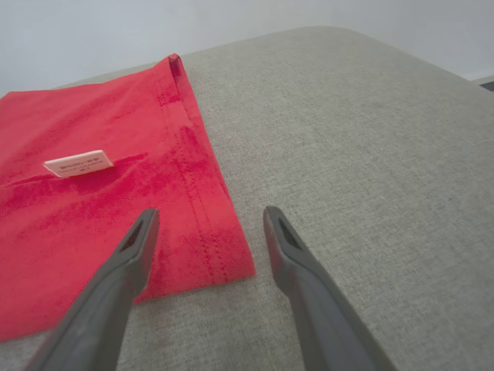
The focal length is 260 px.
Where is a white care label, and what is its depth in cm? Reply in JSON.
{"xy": [79, 162], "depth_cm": 13.9}
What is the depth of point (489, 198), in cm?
12.6
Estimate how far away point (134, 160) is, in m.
0.152
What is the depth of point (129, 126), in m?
0.186
